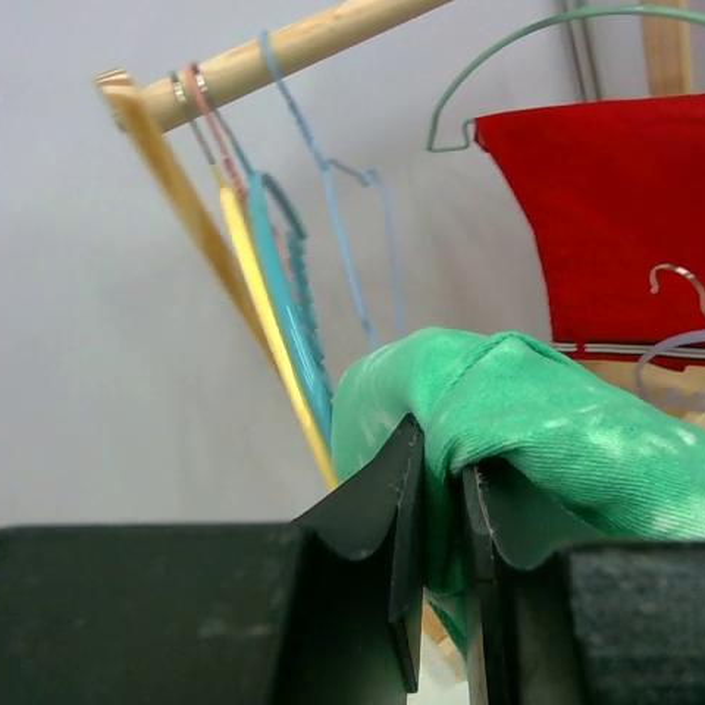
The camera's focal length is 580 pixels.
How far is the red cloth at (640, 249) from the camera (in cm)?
63.0
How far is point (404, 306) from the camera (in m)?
0.80
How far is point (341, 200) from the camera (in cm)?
70.6
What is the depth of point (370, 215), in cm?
73.2
